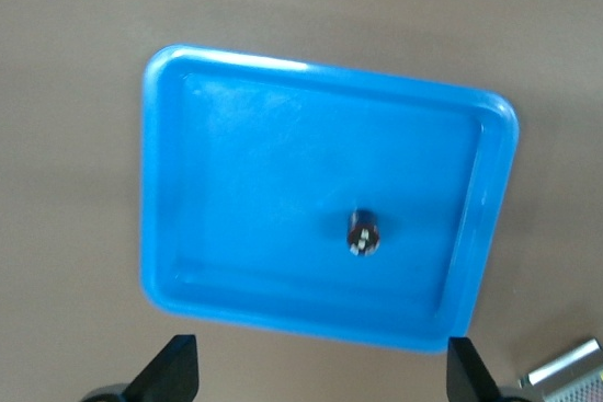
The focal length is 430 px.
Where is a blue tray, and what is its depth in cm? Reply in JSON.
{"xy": [214, 151], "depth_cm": 40.8}
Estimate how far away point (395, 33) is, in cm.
37.7
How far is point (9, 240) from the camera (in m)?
0.435
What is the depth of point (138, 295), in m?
0.452
